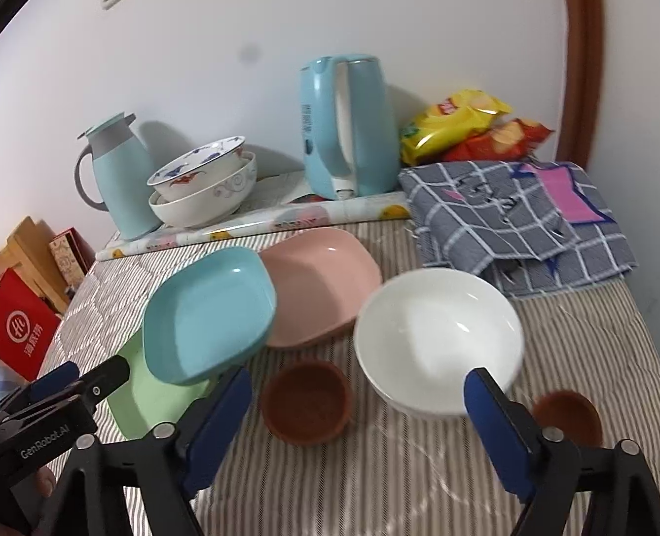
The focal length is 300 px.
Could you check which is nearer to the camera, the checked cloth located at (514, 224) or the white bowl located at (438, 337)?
Should be the white bowl.
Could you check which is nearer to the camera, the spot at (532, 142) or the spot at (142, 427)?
Should be the spot at (142, 427).
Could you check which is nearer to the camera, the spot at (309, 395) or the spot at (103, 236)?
Should be the spot at (309, 395).
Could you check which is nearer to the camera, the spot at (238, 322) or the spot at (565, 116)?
Should be the spot at (238, 322).
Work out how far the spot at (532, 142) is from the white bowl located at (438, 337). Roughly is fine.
30 cm
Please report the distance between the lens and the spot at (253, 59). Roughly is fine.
It's 42 cm away.
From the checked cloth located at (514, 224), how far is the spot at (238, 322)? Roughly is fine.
I'd say 30 cm.
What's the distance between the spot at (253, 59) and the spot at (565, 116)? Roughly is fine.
About 58 cm, straight-line.
